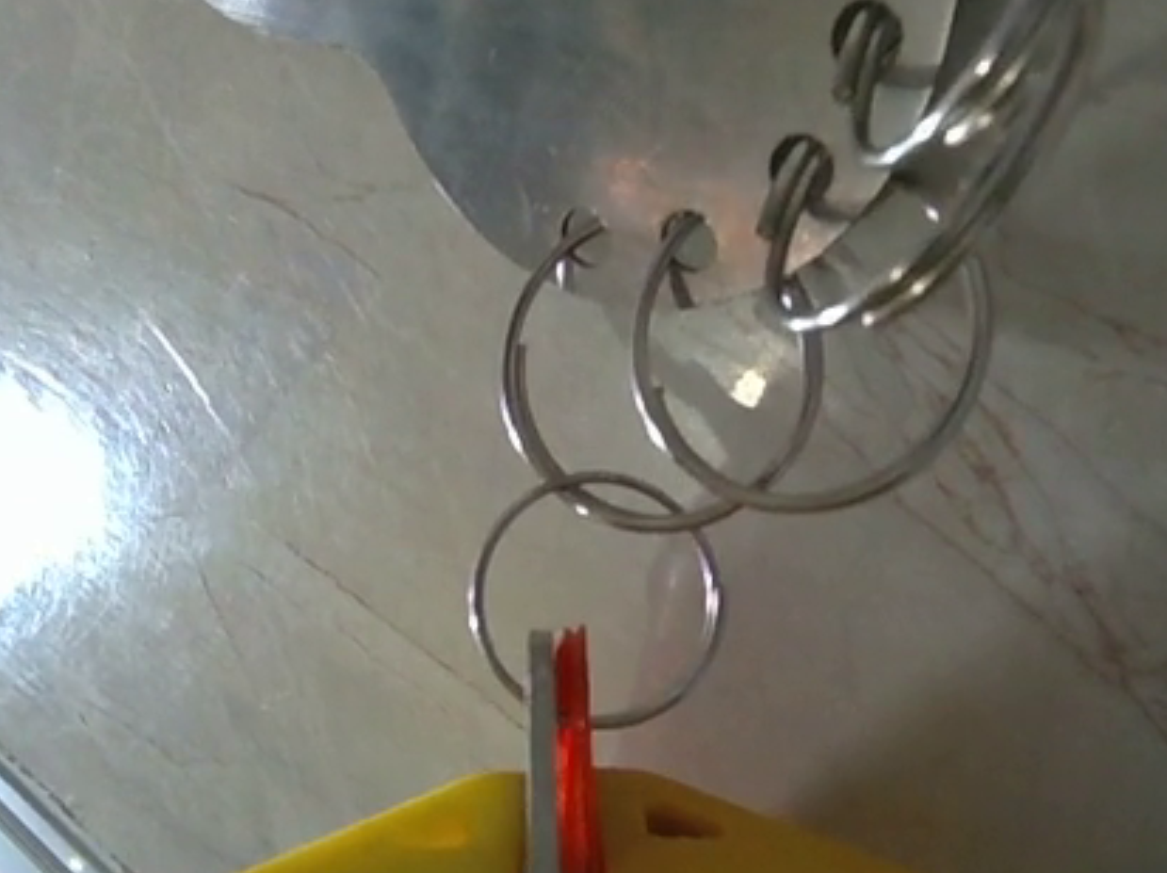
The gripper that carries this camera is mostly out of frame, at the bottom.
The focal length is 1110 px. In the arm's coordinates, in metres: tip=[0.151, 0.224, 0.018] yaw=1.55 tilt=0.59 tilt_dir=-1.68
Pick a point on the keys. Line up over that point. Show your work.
Keys: pixel (558, 820)
Spot straight below the gripper: (624, 757)
Offset right in the picture ≈ 0.008 m (measured parallel to the ground, though from here the point appears left of the landing spot)
Offset up in the picture ≈ 0.014 m (measured parallel to the ground, though from here the point appears below the landing spot)
Picture right, in the arm's axes = (cos(yaw), sin(yaw)) = (cos(1.55), sin(1.55)) = (0.021, 1.000)
Picture up, in the arm's axes = (-sin(yaw), cos(yaw)) = (-1.000, 0.021)
Move = offset right * picture right + offset up * picture up = 0.008 * (0.021, 1.000) + 0.014 * (-1.000, 0.021) = (-0.014, 0.008) m
Target = tip + move = (0.151, 0.224) + (-0.014, 0.008) = (0.137, 0.232) m
Length of the move = sqrt((-0.014)^2 + 0.008^2) = 0.016 m
Already lined up (within 0.02 m)? 0.016 < 0.02, so yes
